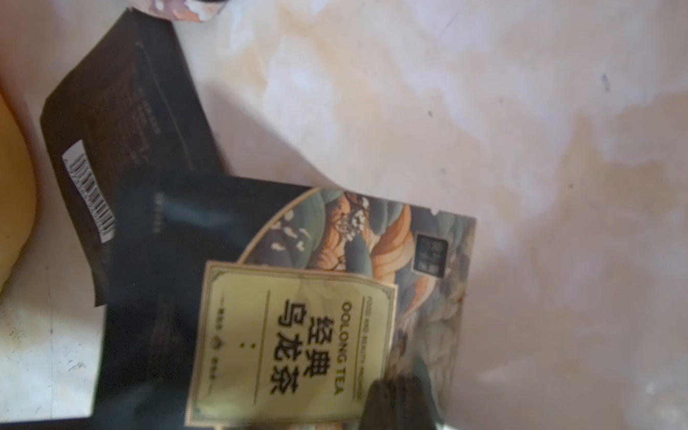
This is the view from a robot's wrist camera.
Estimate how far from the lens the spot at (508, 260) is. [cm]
7.9
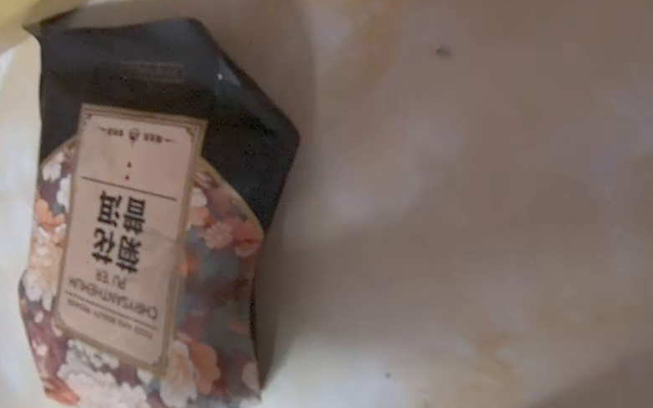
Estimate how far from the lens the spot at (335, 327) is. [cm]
10.8
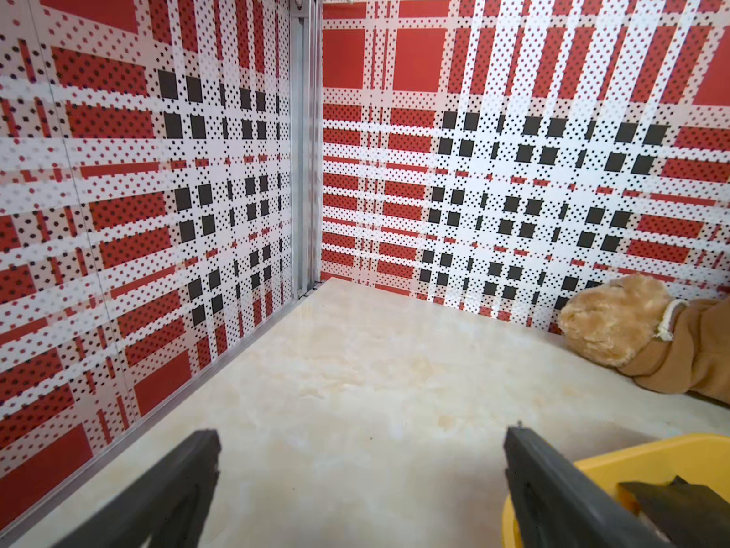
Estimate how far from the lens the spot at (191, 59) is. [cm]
30.2
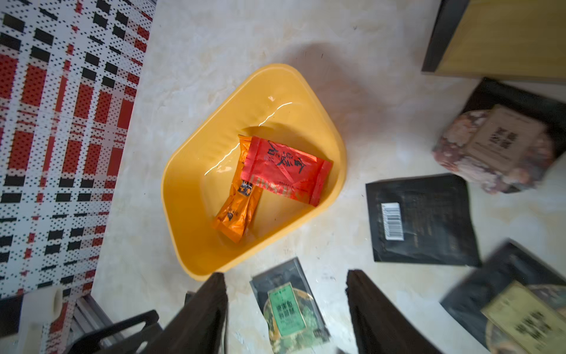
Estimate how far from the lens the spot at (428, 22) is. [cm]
21.5
